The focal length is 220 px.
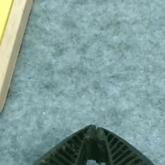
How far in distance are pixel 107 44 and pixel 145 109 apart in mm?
53

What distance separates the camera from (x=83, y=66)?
152 mm

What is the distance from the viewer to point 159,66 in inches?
5.65

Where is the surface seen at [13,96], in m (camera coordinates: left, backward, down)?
(0.047, -0.155, 0.010)

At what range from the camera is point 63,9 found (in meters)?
0.167

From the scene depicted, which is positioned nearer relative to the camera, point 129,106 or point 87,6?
point 129,106

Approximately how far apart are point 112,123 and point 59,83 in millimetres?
46

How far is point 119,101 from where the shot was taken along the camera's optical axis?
14.2 cm

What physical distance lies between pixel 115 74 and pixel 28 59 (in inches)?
2.48

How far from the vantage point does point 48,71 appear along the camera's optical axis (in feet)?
0.512

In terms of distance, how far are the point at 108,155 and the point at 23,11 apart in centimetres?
11.9

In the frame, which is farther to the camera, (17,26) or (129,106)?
(17,26)

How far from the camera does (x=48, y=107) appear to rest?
14.9cm

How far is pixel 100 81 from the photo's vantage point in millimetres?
147

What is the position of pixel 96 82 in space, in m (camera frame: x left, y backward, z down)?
(-0.010, -0.148, 0.000)

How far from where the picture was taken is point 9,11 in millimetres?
162

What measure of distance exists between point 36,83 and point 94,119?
0.157 feet

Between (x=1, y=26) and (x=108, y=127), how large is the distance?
0.101 meters

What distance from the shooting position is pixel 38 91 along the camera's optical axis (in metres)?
0.153

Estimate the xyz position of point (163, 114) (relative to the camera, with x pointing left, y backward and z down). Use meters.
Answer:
(-0.053, -0.135, 0.021)
